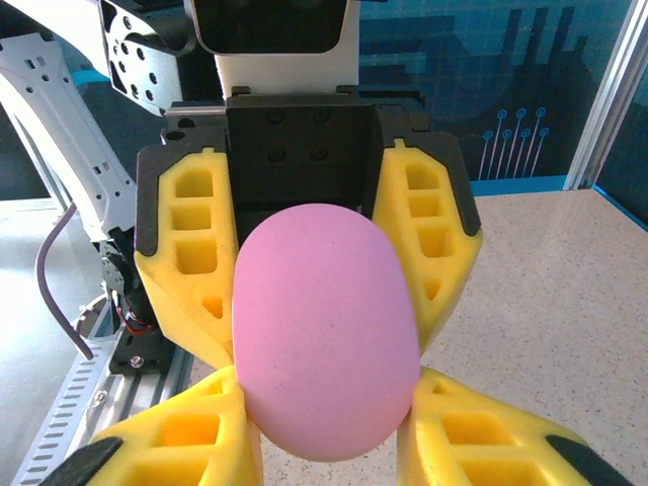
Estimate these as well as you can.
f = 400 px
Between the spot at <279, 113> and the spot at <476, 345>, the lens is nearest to the spot at <279, 113>.
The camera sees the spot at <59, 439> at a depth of 40.0 centimeters.
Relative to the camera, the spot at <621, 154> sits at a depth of 72.9 centimeters.
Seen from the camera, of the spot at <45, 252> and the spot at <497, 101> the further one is the spot at <497, 101>.
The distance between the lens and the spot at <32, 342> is 50.6 centimeters.
